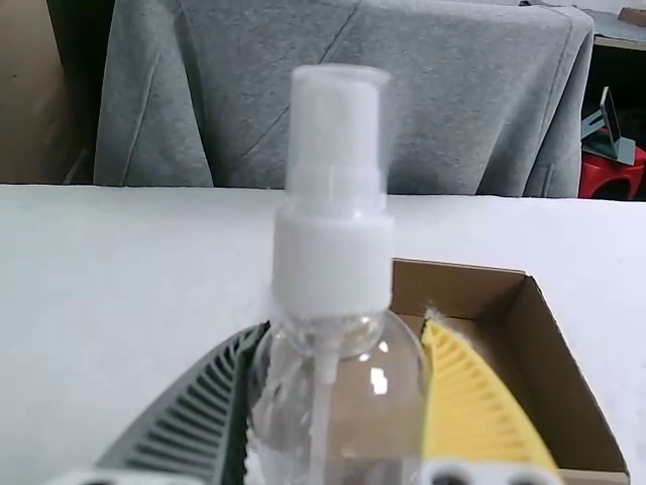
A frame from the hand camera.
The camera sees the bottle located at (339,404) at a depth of 4.7 in.
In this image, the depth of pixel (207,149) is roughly 18.4 in.
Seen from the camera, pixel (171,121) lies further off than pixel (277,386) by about 12.0 in.
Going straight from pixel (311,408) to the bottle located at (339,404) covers 0.3 in.
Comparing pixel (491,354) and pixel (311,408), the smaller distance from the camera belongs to pixel (311,408).
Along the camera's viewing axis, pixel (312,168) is 4.7 in out.
